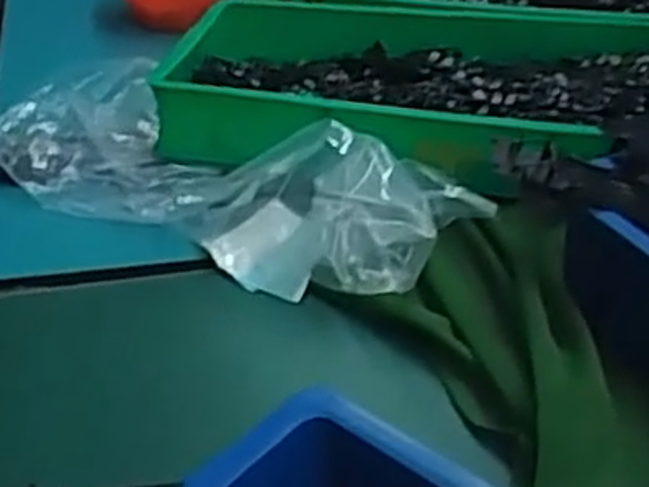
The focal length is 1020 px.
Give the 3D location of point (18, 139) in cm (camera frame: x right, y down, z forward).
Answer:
(-30.9, -10.4, 105.6)

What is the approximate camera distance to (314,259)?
859mm

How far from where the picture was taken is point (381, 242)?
837mm

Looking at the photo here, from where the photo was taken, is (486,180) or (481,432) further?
(486,180)

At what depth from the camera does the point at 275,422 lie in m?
0.53

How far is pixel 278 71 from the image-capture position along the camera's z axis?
120.4cm

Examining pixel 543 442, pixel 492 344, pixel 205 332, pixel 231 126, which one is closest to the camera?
pixel 543 442

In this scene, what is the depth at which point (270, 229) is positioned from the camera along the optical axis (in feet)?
3.09

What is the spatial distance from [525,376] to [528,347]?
31mm

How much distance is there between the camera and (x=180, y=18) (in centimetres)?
138.4

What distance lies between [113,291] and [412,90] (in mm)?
391

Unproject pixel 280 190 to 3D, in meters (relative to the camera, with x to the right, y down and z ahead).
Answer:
(-0.040, -0.048, 0.937)

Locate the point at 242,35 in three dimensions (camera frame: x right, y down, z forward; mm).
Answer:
(-96, -246, 1228)

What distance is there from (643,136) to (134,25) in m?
0.85

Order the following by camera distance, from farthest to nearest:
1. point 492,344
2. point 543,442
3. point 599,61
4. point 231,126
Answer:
1. point 599,61
2. point 231,126
3. point 492,344
4. point 543,442

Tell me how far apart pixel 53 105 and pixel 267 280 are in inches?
16.00

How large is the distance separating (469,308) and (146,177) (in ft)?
1.20

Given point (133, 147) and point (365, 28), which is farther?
point (365, 28)

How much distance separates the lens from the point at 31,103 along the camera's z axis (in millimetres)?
1114

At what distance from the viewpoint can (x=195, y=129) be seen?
3.258 feet

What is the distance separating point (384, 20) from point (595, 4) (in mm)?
263

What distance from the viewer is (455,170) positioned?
93.5cm

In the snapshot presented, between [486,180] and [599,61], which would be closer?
[486,180]
